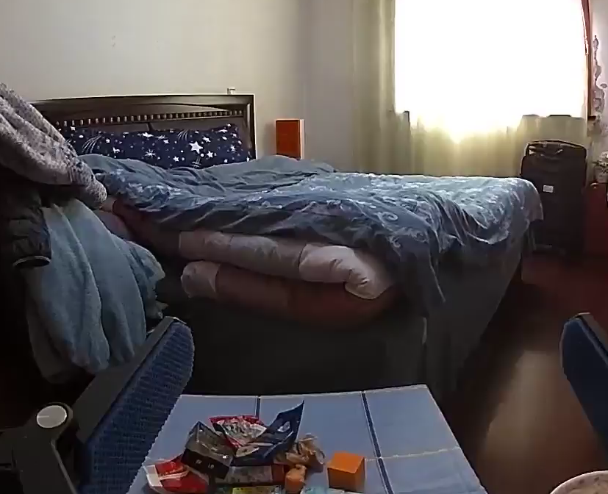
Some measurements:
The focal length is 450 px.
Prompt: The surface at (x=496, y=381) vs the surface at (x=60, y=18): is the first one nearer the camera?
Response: yes

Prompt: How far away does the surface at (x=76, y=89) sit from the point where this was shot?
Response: The camera is separated from the surface at (x=76, y=89) by 7.3ft.

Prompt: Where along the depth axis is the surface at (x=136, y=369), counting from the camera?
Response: The distance between the camera and the surface at (x=136, y=369) comes out to 0.3ft.

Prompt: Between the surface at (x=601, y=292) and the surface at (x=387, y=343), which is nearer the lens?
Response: Between the surface at (x=601, y=292) and the surface at (x=387, y=343), the nearer to the camera turns out to be the surface at (x=387, y=343).

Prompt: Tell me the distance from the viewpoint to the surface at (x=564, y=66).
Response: The depth of the surface at (x=564, y=66) is 8.4ft.

